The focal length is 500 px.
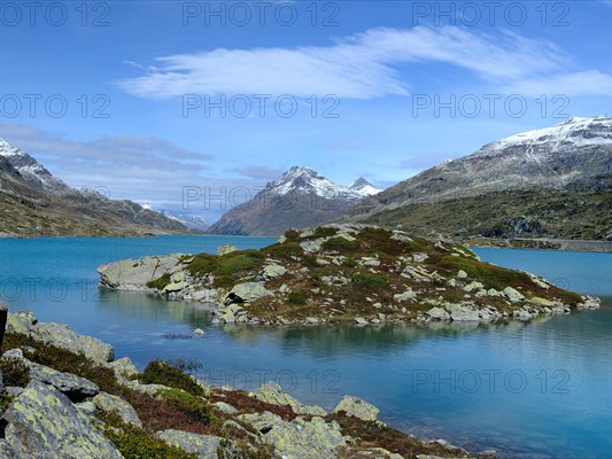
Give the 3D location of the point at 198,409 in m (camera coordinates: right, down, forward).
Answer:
(-4.12, 6.87, 19.18)

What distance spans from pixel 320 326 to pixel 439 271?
27.4 meters

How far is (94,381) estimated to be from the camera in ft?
59.4

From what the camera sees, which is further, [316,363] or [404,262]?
[404,262]

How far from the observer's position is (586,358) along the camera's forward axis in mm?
45991

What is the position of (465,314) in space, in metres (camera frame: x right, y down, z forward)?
(20.02, 10.77, 63.82)

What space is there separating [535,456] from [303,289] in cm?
4232

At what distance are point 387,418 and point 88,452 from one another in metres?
21.6

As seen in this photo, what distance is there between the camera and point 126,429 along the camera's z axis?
14.1 metres

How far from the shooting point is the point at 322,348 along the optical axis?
47.2m

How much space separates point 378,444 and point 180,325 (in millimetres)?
36061

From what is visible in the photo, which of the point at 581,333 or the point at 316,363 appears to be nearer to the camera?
the point at 316,363

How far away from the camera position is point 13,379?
1382cm

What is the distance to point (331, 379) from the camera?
3773 centimetres

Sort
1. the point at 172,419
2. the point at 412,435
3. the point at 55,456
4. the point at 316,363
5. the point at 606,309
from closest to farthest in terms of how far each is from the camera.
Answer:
the point at 55,456 → the point at 172,419 → the point at 412,435 → the point at 316,363 → the point at 606,309

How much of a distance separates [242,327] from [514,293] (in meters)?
41.1

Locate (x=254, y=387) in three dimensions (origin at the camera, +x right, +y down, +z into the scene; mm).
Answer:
(-3556, 10866, 34612)

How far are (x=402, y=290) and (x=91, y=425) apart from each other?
5845 cm

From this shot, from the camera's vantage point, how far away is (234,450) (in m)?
15.9

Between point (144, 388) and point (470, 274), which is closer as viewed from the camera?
point (144, 388)

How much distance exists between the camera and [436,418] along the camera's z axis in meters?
30.2

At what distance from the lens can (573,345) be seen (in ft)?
166

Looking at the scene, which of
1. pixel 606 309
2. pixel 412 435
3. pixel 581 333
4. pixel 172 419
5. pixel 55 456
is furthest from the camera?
pixel 606 309
